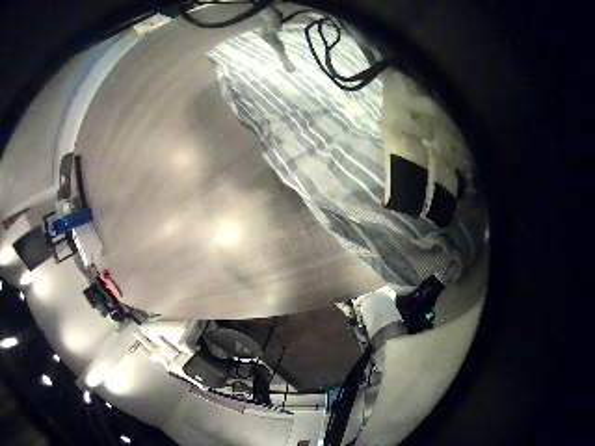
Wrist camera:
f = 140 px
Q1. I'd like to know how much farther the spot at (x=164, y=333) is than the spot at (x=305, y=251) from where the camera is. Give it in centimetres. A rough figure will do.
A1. About 129 cm

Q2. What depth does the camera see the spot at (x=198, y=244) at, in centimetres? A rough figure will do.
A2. About 28 cm

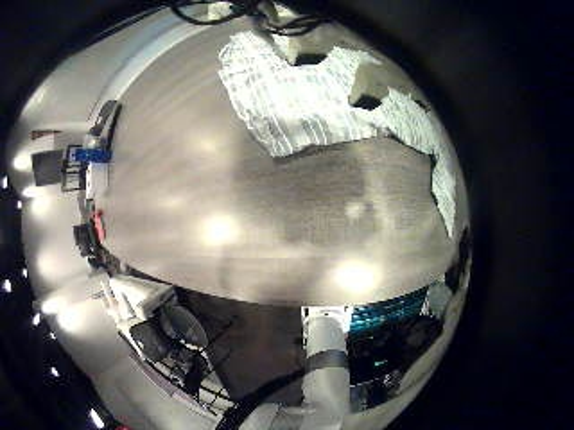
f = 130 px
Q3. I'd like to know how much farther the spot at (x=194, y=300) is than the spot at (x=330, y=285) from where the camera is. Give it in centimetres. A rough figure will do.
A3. About 134 cm

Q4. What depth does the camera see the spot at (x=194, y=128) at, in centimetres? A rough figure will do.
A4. About 24 cm

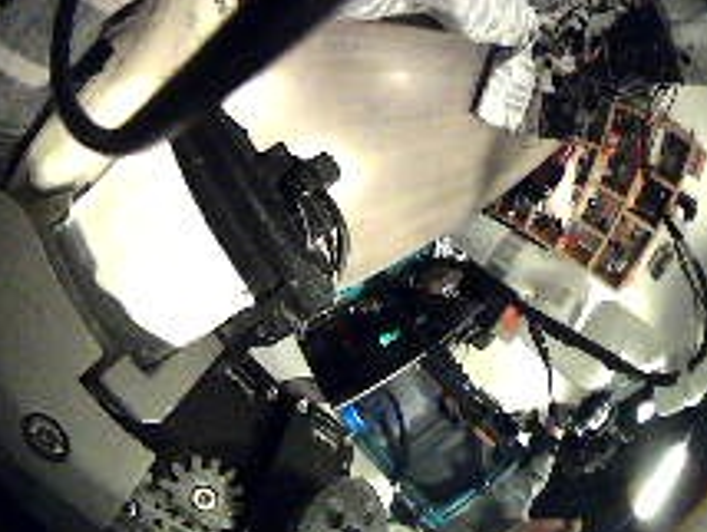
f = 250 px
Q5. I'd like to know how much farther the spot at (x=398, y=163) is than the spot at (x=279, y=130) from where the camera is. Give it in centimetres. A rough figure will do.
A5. About 8 cm

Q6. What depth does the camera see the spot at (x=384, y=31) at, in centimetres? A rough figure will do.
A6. About 12 cm

